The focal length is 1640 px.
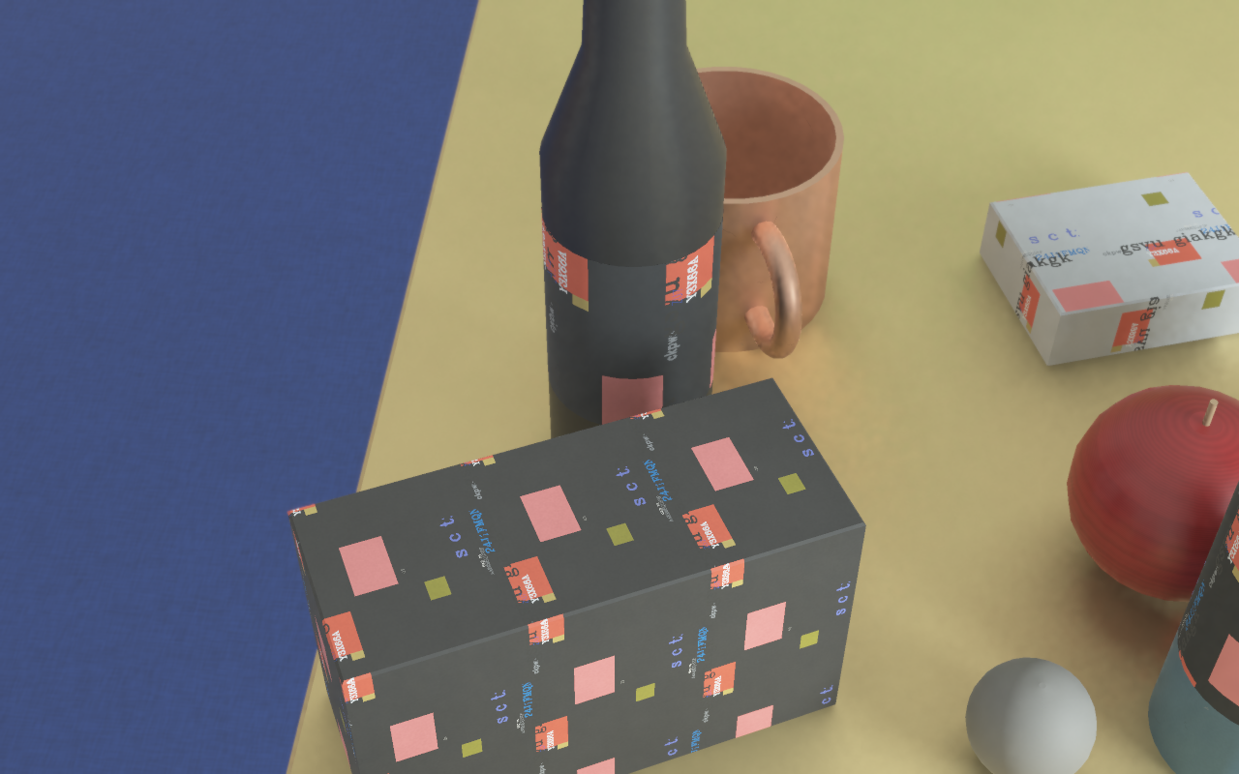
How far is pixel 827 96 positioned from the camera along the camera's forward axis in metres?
0.78

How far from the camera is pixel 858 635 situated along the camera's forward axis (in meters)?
0.56

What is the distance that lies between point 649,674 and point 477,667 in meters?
0.06

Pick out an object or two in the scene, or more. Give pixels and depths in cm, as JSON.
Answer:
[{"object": "box", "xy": [1115, 267], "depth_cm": 65.0}]

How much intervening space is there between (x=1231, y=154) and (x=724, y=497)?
1.288ft

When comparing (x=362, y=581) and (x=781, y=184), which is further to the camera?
(x=781, y=184)

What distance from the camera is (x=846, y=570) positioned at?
486 millimetres

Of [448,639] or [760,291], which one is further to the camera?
[760,291]

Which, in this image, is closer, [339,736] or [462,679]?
[462,679]

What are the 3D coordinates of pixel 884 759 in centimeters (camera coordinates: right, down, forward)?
(8.5, 12.0, 52.5)

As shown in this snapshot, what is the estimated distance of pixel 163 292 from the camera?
1.60m

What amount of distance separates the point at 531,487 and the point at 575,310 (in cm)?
8.1

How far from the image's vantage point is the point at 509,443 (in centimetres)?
62.2

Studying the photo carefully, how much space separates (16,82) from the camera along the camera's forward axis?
6.065 feet

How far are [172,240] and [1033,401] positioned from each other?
47.21 inches

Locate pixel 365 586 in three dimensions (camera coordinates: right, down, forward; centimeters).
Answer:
(-7.1, 5.6, 45.7)

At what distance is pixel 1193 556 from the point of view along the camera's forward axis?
529 mm

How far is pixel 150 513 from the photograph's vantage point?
1.40m
